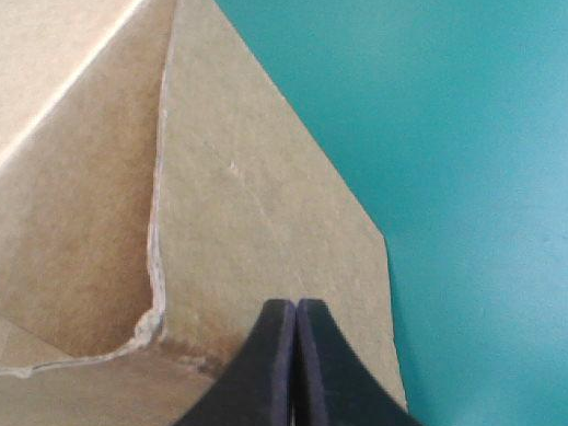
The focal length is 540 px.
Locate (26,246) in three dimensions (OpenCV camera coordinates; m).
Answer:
(-0.056, 0.007, 0.120)

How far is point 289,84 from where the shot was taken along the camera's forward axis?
1.101ft

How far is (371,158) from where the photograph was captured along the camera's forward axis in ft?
0.97

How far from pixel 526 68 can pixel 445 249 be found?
9.8cm

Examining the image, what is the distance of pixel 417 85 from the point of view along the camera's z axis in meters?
0.29

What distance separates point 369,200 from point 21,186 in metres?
0.20

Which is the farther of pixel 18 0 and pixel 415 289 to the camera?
pixel 415 289

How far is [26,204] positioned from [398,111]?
0.22 m

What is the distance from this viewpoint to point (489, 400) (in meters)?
0.24

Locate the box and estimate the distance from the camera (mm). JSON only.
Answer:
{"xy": [245, 211], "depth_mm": 149}

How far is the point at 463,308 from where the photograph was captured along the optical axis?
9.98 inches

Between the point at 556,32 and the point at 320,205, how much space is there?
0.518ft

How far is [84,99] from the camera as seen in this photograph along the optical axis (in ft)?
0.42

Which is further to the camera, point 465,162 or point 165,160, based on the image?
point 465,162

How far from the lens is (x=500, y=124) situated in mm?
266

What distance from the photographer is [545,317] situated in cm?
23.6

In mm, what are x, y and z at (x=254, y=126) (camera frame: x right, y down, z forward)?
(-9, -27, 167)

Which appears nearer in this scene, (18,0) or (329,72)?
(18,0)
